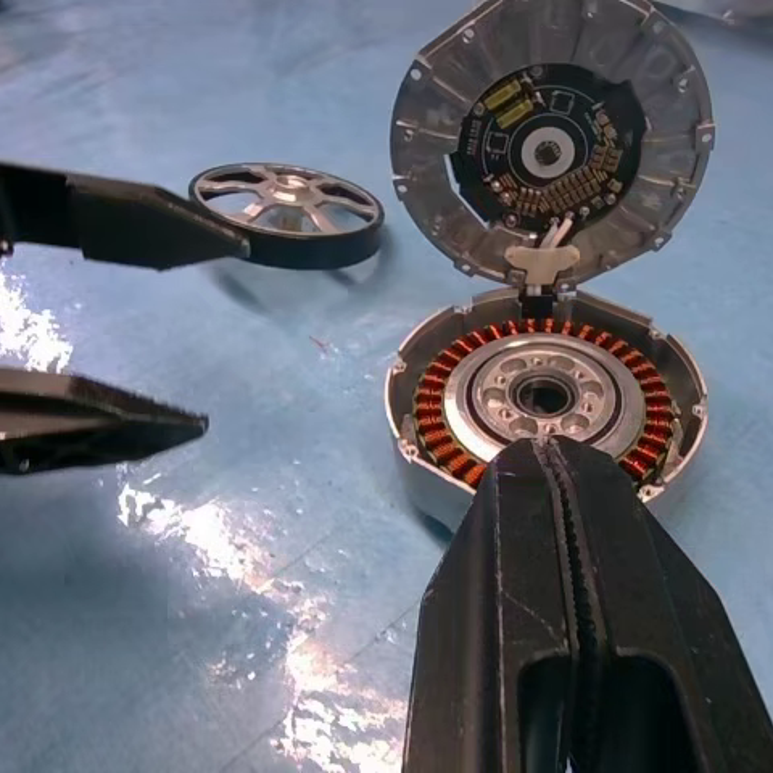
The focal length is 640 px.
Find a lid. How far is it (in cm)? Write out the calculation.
Location: (553, 121)
Edge pixels: (392, 144), (712, 144)
Size in the image = 712 - 392 = 320 px
Actual size: about 9.5 cm
Distance from the camera = focal length * actual size / size in the image = 640 * 9.5 / 320 = 19.0 cm
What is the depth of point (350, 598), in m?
0.183
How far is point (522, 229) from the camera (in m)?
0.215
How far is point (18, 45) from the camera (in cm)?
51.2
